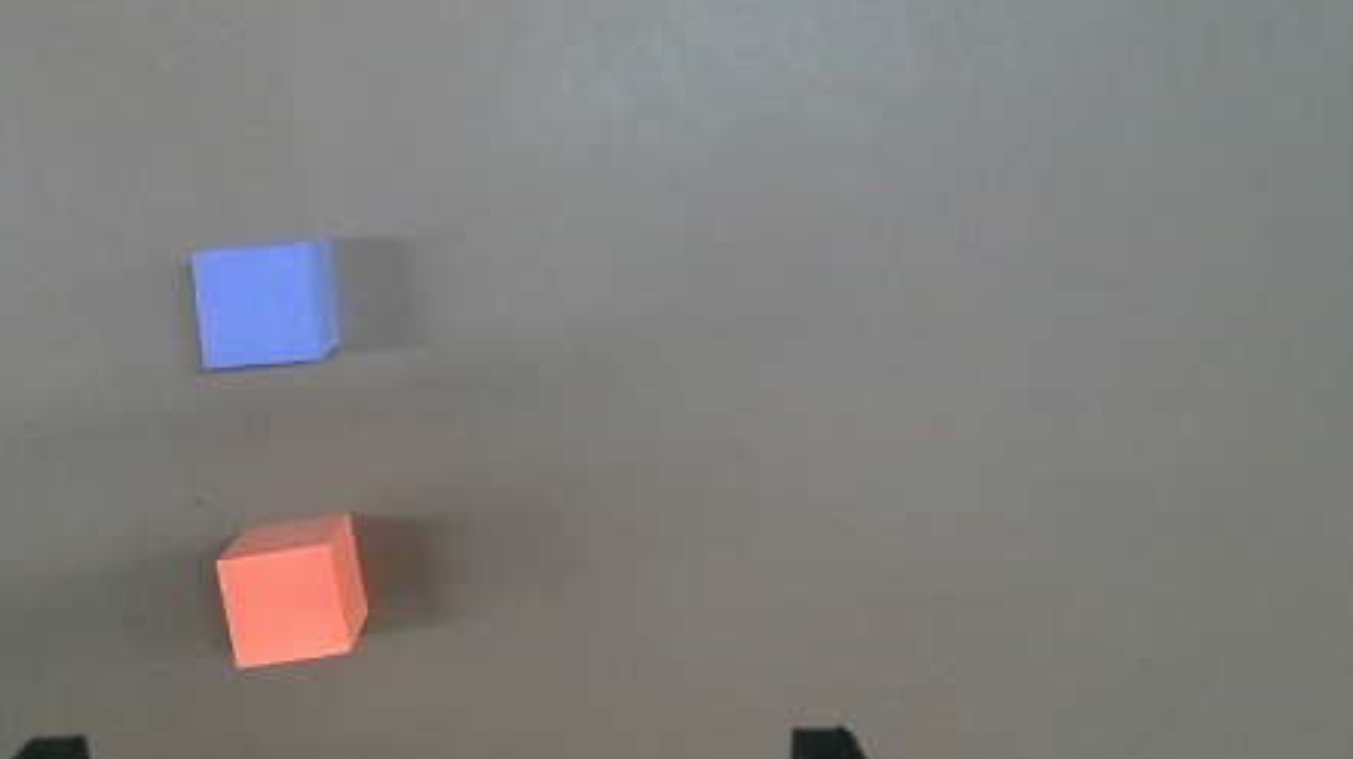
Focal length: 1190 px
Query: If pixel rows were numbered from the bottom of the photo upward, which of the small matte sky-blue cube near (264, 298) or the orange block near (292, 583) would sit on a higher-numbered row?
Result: the small matte sky-blue cube
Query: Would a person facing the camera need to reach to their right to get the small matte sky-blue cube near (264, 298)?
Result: yes
